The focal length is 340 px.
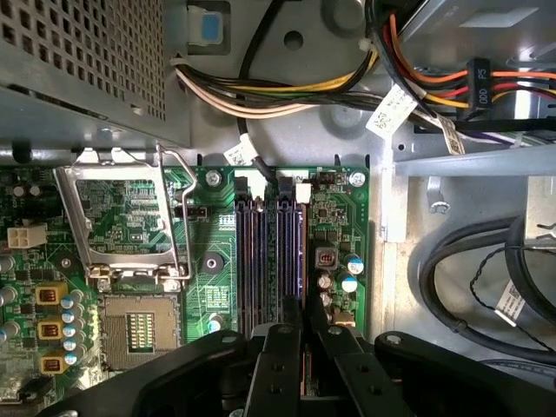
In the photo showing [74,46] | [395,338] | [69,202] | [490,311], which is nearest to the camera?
[74,46]

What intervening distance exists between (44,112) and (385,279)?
0.566 feet

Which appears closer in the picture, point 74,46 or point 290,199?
point 74,46

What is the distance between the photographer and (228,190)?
173 millimetres

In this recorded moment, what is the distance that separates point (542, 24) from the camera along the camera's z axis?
117 millimetres

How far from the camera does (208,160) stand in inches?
7.12

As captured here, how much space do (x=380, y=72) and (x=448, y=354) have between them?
13.3 cm

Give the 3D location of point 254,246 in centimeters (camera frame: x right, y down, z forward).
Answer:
(-1.2, 1.7, 17.1)

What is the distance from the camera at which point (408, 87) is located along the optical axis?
129 millimetres

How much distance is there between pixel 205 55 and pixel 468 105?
0.127 metres

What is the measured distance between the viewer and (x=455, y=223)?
0.191 metres

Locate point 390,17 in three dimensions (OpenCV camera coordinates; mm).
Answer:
(40, -70, 123)

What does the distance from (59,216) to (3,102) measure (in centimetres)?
12.7

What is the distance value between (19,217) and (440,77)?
21.0cm

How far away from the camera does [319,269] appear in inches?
6.76

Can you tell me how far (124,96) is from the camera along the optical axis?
10.1 centimetres

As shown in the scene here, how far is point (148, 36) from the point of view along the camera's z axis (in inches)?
4.76

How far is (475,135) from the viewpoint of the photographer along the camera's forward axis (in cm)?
16.7

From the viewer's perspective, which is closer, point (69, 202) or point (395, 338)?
point (395, 338)

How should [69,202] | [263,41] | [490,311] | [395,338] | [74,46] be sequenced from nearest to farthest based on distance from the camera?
[74,46], [395,338], [69,202], [263,41], [490,311]

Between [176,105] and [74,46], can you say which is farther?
[176,105]

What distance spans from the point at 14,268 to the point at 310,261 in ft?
0.501

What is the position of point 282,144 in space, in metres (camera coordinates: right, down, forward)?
(0.002, -0.036, 0.180)
